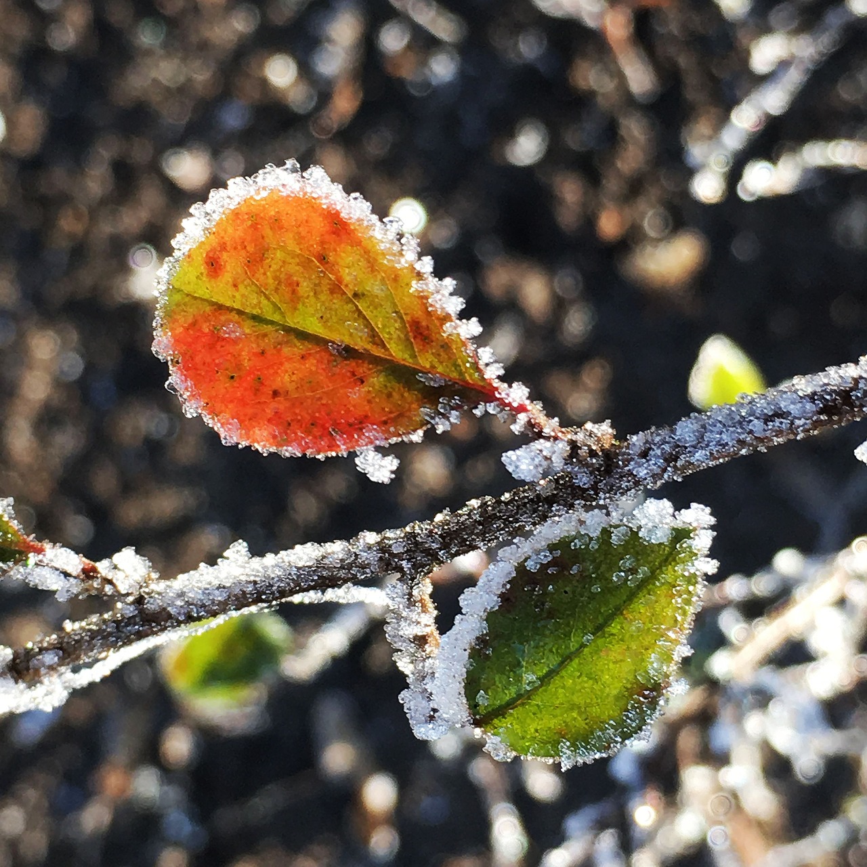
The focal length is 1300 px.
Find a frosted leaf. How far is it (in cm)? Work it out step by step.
Pixel: (315, 312)
Endpoints: (169, 257), (538, 427)
Span in the image = √((538 − 169)² + (427 − 257)²) = 406 px
Physical span ≈ 2.0 cm
Distance = focal length × physical span ÷ span in the image = 1300 × 2.0 ÷ 406 = 6.4 cm
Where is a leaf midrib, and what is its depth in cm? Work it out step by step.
Pixel: (358, 349)
Endpoints: (176, 287), (496, 393)
Span in the image = √((496 − 176)² + (393 − 287)²) = 337 px
Physical span ≈ 1.7 cm
Distance = focal length × physical span ÷ span in the image = 1300 × 1.7 ÷ 337 = 6.6 cm
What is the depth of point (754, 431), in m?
0.060
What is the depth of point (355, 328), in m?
0.065
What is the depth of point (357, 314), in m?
0.064
